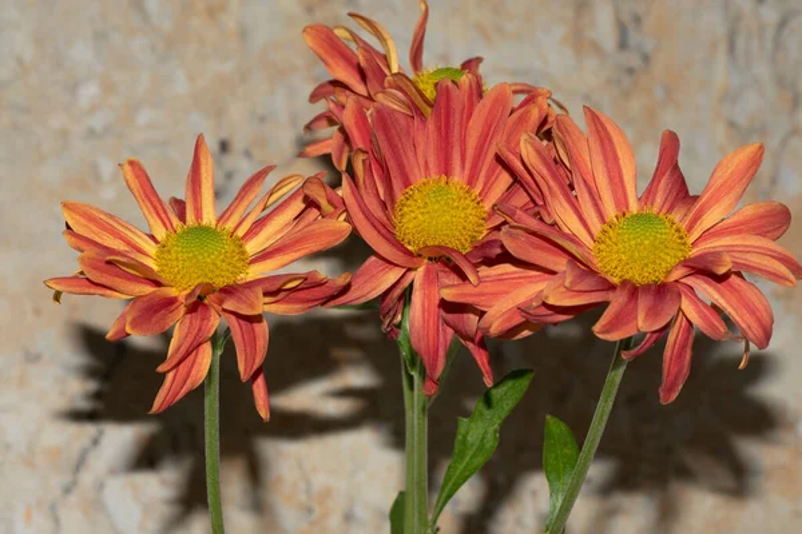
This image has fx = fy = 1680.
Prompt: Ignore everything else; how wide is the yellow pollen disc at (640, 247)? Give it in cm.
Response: approx. 2.0 cm

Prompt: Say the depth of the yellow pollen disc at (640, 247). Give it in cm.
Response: approx. 34.2 cm

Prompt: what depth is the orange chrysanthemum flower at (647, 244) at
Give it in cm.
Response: approx. 34.2 cm

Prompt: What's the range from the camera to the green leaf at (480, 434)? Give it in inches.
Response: approx. 14.9 in

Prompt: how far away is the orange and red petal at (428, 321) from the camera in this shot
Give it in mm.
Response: approx. 345 mm

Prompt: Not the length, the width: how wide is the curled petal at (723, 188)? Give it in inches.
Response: approx. 0.3 in

